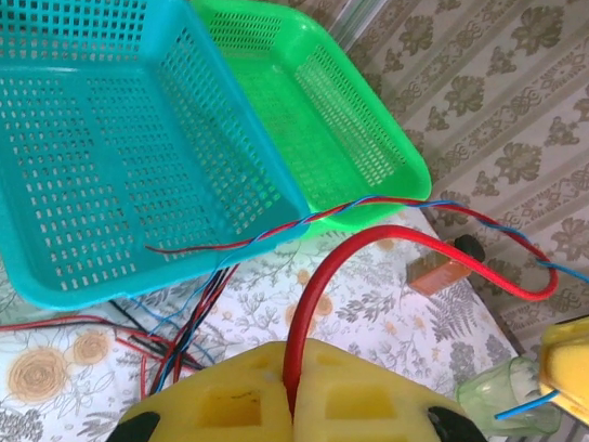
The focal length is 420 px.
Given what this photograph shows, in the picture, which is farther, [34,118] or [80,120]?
[80,120]

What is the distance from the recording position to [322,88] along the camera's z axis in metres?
0.693

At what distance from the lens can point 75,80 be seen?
484 millimetres

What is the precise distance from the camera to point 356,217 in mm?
483

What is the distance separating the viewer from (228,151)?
0.474 metres

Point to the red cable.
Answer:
(390,231)

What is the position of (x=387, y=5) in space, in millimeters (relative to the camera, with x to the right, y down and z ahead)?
(170, -394, 761)

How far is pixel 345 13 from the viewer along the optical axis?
2.589ft

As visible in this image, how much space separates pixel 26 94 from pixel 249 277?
31.3 centimetres

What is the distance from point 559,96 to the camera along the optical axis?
23.78 inches

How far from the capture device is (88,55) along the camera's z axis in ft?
1.612

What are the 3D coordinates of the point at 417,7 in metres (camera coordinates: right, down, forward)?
(0.214, -0.372, 0.723)

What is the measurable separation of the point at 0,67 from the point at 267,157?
0.306 metres

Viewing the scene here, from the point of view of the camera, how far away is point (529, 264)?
0.682 m

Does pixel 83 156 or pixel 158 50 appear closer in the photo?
pixel 83 156

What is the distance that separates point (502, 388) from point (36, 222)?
0.519 meters

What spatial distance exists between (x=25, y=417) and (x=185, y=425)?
0.330 m

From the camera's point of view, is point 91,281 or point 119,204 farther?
point 119,204
